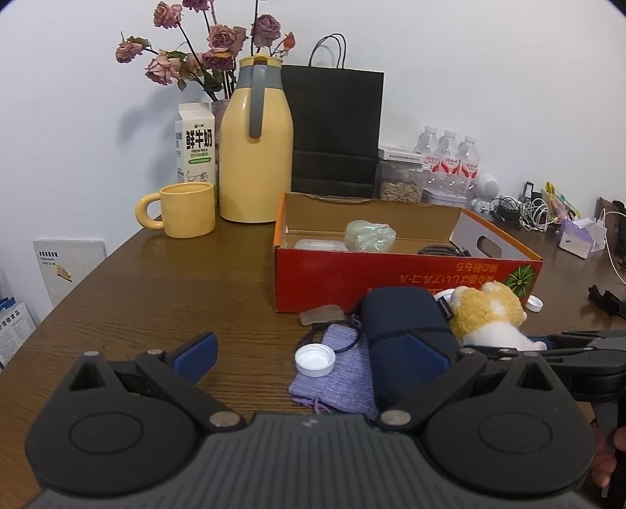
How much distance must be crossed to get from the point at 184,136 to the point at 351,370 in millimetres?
534

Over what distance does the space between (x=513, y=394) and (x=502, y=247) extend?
0.384m

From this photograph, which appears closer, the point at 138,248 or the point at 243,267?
the point at 243,267

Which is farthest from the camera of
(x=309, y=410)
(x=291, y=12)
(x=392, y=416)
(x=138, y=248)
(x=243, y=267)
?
(x=291, y=12)

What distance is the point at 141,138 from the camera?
2.186 ft

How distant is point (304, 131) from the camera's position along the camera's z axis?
1.955ft

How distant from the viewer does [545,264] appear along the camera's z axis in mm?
462

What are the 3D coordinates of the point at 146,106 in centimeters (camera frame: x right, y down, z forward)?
(-45.4, -42.9, 62.8)

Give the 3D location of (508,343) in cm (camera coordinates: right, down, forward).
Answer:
(15.0, 6.2, 17.9)

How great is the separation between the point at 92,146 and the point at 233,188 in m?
0.602

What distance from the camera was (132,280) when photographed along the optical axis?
1.045 ft

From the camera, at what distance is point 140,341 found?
0.227 m

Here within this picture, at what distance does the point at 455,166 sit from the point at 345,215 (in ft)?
1.397

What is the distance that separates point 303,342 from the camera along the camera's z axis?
0.772ft

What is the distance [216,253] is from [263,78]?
280 millimetres

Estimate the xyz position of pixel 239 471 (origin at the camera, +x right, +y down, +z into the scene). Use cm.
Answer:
(-1.3, 3.8, 4.2)

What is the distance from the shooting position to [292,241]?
454mm

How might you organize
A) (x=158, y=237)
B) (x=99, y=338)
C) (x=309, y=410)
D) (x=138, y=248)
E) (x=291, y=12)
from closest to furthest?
(x=309, y=410) → (x=99, y=338) → (x=138, y=248) → (x=158, y=237) → (x=291, y=12)

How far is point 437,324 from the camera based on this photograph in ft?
0.683

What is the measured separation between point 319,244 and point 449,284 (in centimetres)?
15.0

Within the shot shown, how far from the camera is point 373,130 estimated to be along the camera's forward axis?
1.912 ft

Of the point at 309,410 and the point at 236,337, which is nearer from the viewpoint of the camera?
the point at 309,410

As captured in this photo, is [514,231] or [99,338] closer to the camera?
[99,338]
